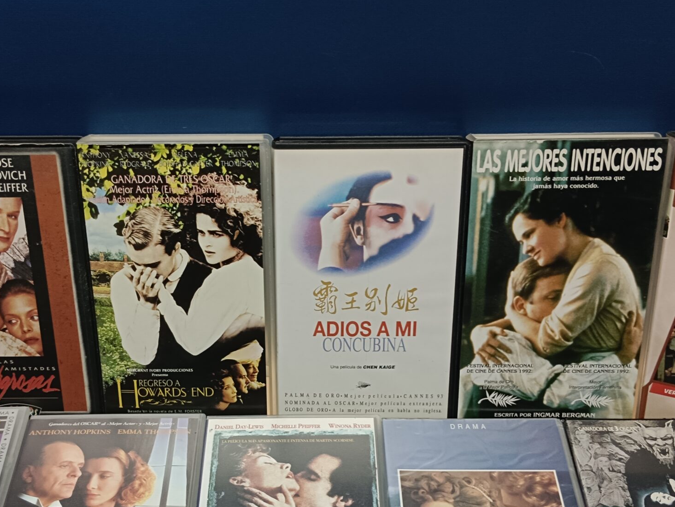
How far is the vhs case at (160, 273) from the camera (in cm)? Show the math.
Opposite edges: (169, 136), (174, 412)
Real size ≈ 19.4 cm
Apparent size = √((174 − 169)² + (412 − 136)²) = 276 px
Focal length ≈ 890 px
Depth = focal length × real size ÷ apparent size = 890 × 19.4 ÷ 276 = 62.6 cm
